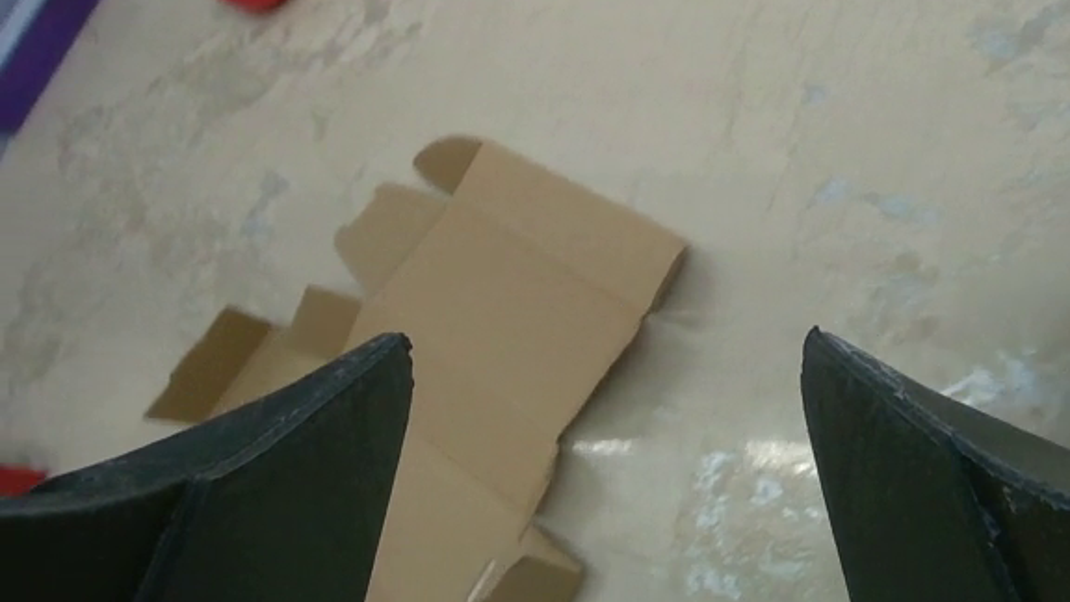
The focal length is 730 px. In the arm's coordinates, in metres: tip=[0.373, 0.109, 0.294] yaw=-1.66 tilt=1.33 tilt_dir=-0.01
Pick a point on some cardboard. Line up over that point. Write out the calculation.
Cardboard: at (517, 279)
Where the gripper would land: (769, 500)
Offset right in the image ≈ -0.150 m
Offset up in the image ≈ 0.144 m
Image right, in the arm's axes = (cos(yaw), sin(yaw)) = (cos(-1.66), sin(-1.66)) = (-0.089, -0.996)
Image up, in the arm's axes = (-sin(yaw), cos(yaw)) = (0.996, -0.089)
Move = offset right * image right + offset up * image up = -0.150 * (-0.089, -0.996) + 0.144 * (0.996, -0.089) = (0.157, 0.137) m
Goal = tip + move = (0.373, 0.109) + (0.157, 0.137) = (0.530, 0.246) m
Length of the move = sqrt(0.157^2 + 0.137^2) = 0.208 m
Lined up before the move (within 0.02 m)? 0.208 >= 0.02, so no
